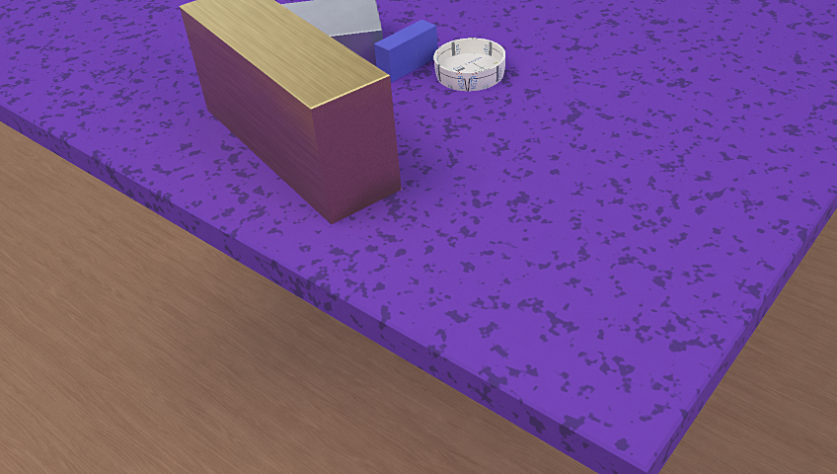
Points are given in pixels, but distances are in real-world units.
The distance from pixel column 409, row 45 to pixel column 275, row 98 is 211 mm.
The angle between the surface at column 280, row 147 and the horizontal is 90°.
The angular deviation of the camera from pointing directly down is 49°.
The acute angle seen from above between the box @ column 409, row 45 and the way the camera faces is 49°.
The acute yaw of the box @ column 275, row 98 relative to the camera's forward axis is 33°.
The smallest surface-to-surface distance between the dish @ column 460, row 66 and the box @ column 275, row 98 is 122 mm.
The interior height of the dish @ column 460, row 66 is 15 mm.
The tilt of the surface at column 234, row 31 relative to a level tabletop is 0°.
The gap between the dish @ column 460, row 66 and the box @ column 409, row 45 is 12 mm.
